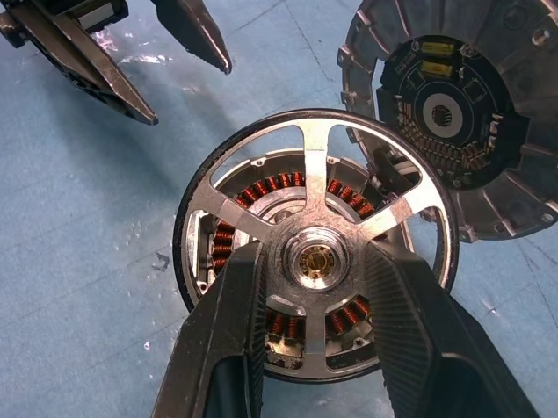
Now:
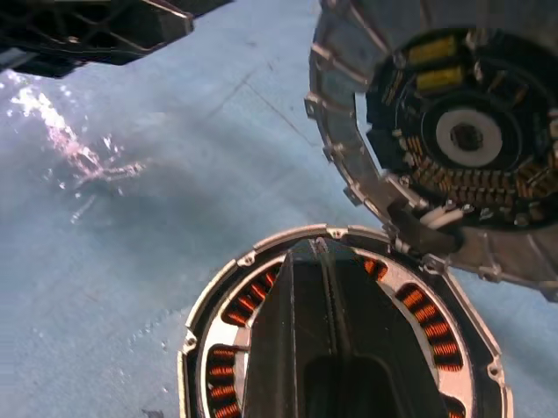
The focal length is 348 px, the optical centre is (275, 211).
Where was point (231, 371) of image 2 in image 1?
[231, 237]
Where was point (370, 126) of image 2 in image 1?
[381, 85]
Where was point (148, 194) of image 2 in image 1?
[176, 86]
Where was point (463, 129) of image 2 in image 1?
[441, 109]
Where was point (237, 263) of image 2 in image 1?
[251, 162]
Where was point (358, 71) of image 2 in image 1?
[385, 43]
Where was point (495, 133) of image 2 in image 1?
[459, 118]
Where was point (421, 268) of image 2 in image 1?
[384, 201]
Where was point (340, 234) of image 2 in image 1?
[333, 161]
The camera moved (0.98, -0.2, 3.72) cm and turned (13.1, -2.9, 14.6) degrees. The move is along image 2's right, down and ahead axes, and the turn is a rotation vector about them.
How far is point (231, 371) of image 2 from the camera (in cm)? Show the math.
Same point in image 1: (231, 237)
Lens distortion: small
Without the rotation = (231, 237) rotated by (-13.1, 2.9, -14.6) degrees = (266, 327)
Shift in y = 327 - 371 = -44 px
Pixels from centre = 327 - 211 = 116 px
Depth = (focal length × move down - pixels from centre × move ahead) / shift = (348 × (-0.2) - 116 × 3.72) / (-44) = (-69.6 - 431.52) / (-44) = -501.12 / (-44) = 11.4 cm
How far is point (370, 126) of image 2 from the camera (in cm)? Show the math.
Same point in image 1: (381, 85)
Lens distortion: small
Without the rotation = (381, 85) rotated by (-13.1, 2.9, -14.6) degrees = (369, 144)
Shift in y = 144 - 126 = 18 px
Pixels from centre = 144 - 211 = -67 px
Depth = (focal length × move down - pixels from centre × move ahead) / shift = (348 × (-0.2) - (-67) × 3.72) / 18 = (-69.6 - (-249.24)) / 18 = 179.64 / 18 = 10.0 cm
